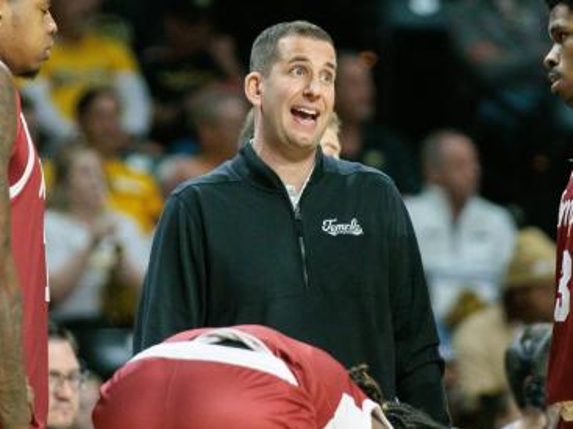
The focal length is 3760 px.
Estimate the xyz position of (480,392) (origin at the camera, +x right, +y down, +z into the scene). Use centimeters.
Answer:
(91, 83, 1764)

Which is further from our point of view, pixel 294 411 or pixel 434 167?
pixel 434 167

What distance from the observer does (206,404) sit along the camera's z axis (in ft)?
27.6

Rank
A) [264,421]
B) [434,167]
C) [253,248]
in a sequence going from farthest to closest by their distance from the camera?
[434,167], [253,248], [264,421]

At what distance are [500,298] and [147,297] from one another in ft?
26.9

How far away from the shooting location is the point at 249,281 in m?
10.6

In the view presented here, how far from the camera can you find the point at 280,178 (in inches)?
430

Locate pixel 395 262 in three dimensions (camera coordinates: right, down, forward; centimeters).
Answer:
(32, 14, 1093)

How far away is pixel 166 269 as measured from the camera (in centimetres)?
1070

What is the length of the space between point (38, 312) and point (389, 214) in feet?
8.03

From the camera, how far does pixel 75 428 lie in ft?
48.5

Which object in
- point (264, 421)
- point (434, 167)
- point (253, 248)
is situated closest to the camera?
point (264, 421)

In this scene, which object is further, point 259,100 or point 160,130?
point 160,130

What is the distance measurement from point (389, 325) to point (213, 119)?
7.50 meters

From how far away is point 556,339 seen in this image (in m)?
9.56

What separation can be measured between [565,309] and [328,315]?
1269mm

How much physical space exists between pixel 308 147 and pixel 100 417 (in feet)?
7.63

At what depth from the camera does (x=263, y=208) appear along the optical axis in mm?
10820

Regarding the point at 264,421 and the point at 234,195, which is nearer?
the point at 264,421

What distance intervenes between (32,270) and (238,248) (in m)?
2.08

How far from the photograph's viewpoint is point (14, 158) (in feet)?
27.8

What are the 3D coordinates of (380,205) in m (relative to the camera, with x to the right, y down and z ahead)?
(0.27, -0.03, 10.97)

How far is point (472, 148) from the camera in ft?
64.3
